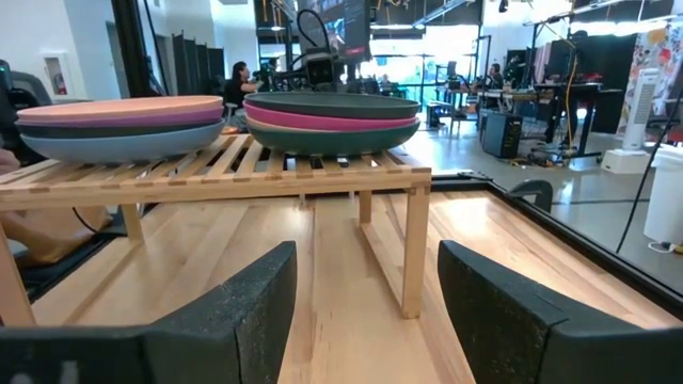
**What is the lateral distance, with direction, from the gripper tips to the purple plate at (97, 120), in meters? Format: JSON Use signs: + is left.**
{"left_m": 0.217}

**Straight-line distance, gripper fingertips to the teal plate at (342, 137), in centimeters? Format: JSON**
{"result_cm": 21.6}

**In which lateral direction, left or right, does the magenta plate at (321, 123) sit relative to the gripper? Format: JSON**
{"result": "left"}

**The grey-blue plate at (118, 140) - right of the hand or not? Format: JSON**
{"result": false}

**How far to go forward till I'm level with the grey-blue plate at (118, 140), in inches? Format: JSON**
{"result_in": 8.2}

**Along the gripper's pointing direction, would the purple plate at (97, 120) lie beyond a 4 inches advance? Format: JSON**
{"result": true}

